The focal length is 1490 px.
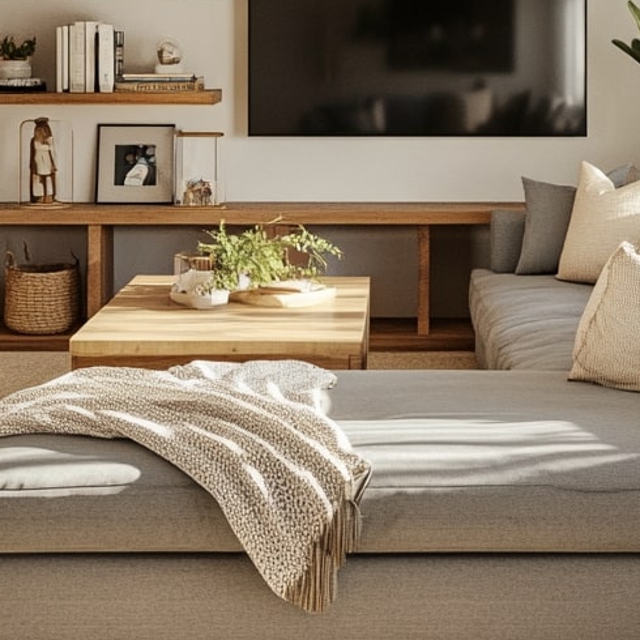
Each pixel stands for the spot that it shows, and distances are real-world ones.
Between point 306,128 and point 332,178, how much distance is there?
0.26 meters

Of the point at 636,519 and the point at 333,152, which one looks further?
the point at 333,152

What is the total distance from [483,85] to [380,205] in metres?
0.73

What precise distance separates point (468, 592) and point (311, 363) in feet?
4.39

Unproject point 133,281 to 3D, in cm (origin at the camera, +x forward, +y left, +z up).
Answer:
(524, 65, 14)

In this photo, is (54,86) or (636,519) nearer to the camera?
(636,519)

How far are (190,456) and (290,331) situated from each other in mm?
1418

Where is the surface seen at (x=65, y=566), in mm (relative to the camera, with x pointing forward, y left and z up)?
(2835, 471, -455)

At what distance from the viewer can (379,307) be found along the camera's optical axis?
22.5 ft

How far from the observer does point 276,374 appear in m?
3.50

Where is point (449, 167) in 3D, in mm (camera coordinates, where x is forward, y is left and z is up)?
(6716, -591, 691)

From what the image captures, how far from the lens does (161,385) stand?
10.4 feet

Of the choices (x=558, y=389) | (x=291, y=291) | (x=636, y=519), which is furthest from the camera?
(x=291, y=291)

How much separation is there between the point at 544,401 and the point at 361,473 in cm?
60

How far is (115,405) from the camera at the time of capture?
3035 millimetres

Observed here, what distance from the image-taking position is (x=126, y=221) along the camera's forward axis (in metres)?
6.33

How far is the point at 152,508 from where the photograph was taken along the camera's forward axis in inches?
110

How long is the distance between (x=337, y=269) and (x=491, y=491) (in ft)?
13.1

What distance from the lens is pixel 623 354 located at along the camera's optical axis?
131 inches

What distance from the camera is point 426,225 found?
6256 mm

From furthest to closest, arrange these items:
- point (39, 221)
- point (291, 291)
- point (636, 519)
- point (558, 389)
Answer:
point (39, 221) > point (291, 291) > point (558, 389) > point (636, 519)

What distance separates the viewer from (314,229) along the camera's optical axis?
22.1 feet

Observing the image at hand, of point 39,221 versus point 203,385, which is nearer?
point 203,385
